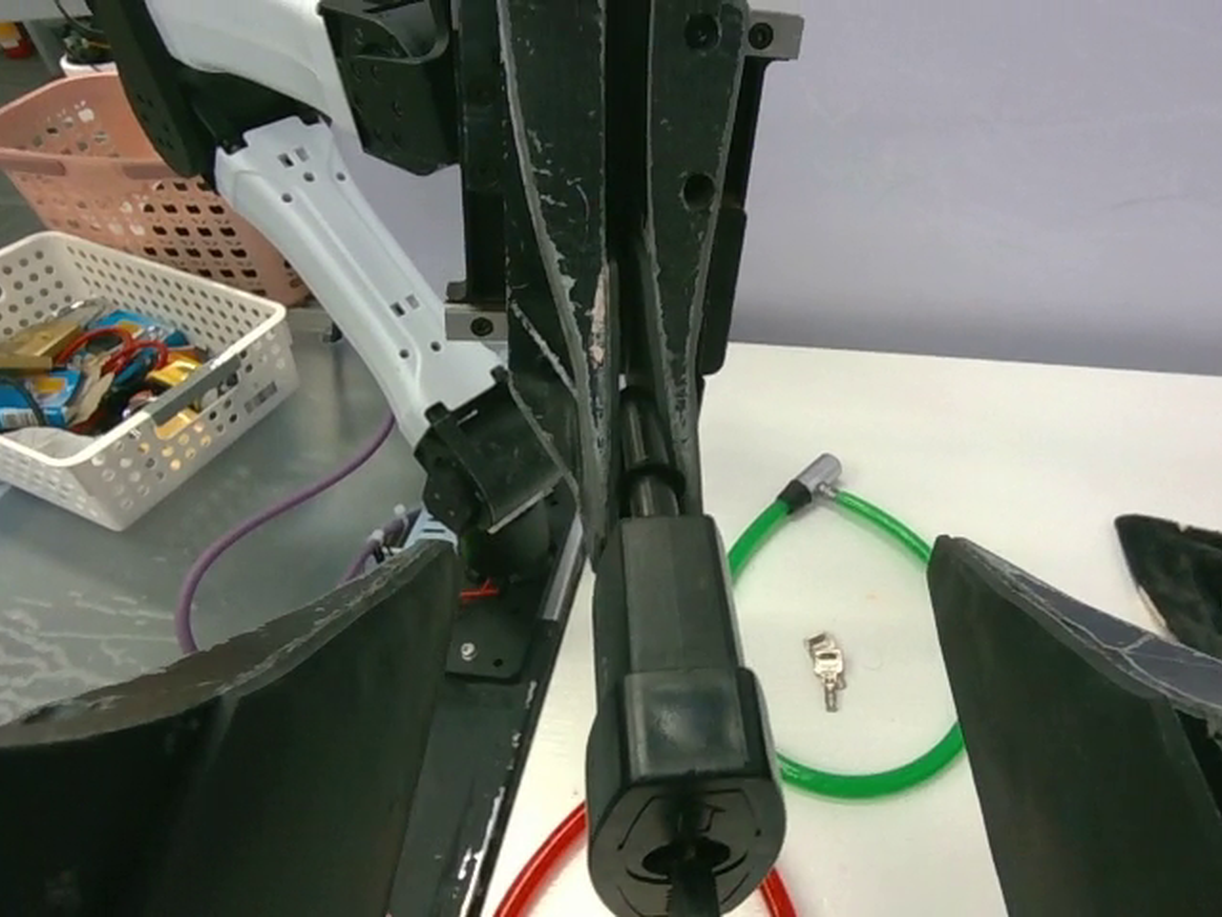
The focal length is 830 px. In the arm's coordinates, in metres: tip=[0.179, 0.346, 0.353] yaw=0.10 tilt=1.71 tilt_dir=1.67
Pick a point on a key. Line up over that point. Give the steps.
Key: at (821, 644)
Going straight down, the gripper lands at: (693, 554)
Error right in the image ≈ 0.079 m
Error up in the image ≈ 0.209 m, after correcting for the viewing angle (in raw pixels, the point is below the landing spot)
Image right, in the arm's axes = (cos(yaw), sin(yaw)) = (cos(0.10), sin(0.10)) = (0.995, 0.100)
Image up, in the arm's axes = (-sin(yaw), cos(yaw)) = (-0.100, 0.995)
Move = error right × image right + error up × image up = 0.079 × (0.995, 0.100) + 0.209 × (-0.100, 0.995) = (0.058, 0.216) m
Goal = tip + move = (0.179, 0.346) + (0.058, 0.216) = (0.237, 0.562) m
Length of the move = √(0.058² + 0.216²) = 0.224 m
Lined up before moving (within 0.02 m)? 0.224 ≥ 0.02, so no
